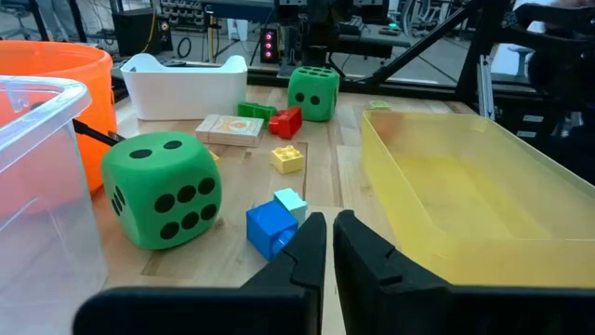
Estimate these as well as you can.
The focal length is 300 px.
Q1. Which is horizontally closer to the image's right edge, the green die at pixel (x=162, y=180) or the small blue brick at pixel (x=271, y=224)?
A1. the small blue brick

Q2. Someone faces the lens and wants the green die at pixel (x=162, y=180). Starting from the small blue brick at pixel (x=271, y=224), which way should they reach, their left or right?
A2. right

